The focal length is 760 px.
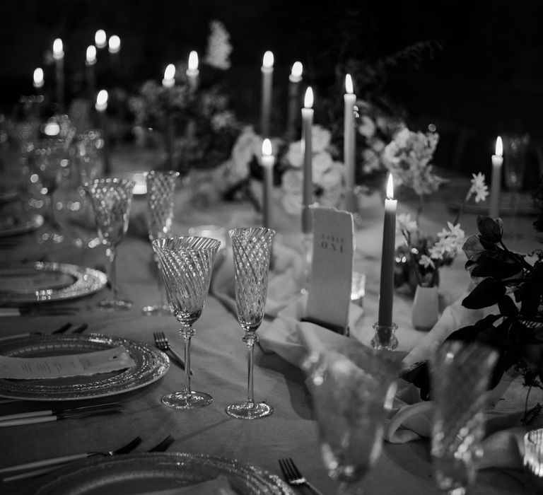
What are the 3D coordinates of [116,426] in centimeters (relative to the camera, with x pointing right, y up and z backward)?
(-26, -30, -129)

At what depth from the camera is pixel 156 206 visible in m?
1.94

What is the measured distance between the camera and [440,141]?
5.43m

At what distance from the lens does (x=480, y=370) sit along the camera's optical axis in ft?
2.71

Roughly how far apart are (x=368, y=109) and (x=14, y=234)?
1314 millimetres

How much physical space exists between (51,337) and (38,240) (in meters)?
1.13

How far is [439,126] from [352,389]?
3.99 meters

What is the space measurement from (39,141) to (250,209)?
1044 mm

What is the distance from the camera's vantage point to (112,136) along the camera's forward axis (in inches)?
186

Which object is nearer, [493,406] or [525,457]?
[525,457]

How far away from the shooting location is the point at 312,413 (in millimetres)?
1364

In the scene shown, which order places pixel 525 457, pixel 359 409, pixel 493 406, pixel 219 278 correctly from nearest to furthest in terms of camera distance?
1. pixel 359 409
2. pixel 525 457
3. pixel 493 406
4. pixel 219 278

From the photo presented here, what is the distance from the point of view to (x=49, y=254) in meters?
2.51

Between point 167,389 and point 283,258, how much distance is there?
2.81ft

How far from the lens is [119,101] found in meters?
4.64

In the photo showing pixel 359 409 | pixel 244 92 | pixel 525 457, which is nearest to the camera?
pixel 359 409

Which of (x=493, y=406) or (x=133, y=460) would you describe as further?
(x=493, y=406)

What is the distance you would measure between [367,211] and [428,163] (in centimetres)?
89

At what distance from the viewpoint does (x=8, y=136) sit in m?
3.46

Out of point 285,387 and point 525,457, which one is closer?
point 525,457

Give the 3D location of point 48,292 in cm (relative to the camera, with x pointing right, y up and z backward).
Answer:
(-58, -12, -200)

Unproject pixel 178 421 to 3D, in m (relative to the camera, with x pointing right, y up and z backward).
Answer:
(-0.16, -0.30, -1.31)

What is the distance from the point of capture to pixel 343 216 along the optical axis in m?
1.69
